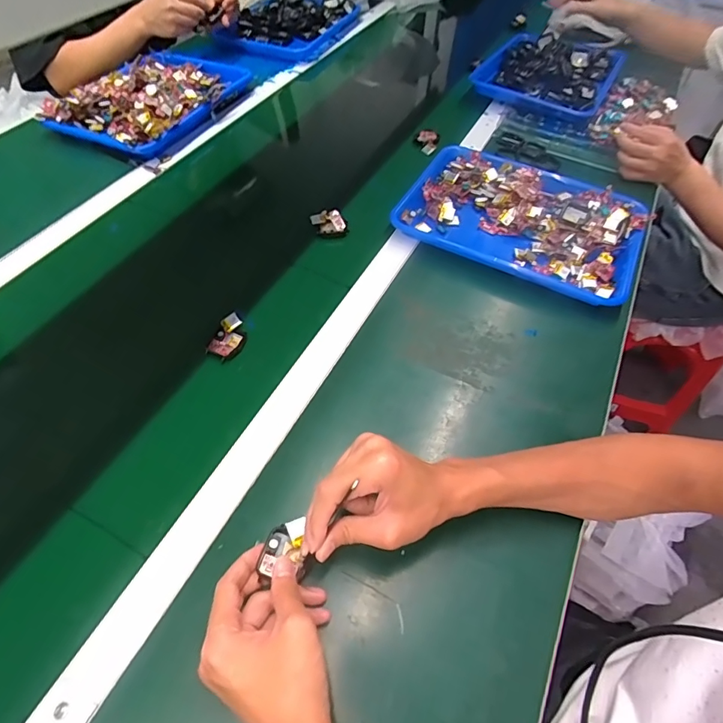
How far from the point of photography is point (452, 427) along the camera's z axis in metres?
0.49

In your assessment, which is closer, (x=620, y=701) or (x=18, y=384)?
(x=620, y=701)

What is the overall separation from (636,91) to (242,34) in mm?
863

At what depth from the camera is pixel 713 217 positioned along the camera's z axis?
0.78 meters

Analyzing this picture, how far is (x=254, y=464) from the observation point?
0.45 meters

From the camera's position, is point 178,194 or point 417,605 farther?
point 178,194

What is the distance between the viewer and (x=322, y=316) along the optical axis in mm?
592

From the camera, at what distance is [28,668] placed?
35.9 cm

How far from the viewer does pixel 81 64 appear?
3.029 feet

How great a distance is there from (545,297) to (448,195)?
21.7 centimetres

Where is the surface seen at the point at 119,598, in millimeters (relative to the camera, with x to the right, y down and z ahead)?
(-207, 202, 391)

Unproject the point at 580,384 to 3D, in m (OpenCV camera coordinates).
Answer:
(0.248, 0.026, 0.517)

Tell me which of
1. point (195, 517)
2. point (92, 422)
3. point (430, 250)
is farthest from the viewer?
point (92, 422)

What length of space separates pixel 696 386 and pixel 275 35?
4.176 feet

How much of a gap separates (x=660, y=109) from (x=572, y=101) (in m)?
0.22

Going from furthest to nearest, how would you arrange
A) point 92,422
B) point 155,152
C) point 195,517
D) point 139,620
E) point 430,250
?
point 92,422
point 155,152
point 430,250
point 195,517
point 139,620

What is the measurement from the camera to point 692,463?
0.41 meters

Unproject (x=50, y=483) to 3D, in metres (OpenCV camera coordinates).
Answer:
(-0.554, 0.217, 0.813)

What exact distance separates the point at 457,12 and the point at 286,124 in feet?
2.87

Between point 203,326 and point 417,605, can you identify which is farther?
point 203,326

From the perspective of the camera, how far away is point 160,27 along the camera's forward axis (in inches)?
35.56

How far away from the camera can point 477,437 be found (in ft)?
1.59

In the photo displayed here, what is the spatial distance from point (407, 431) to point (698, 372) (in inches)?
37.85
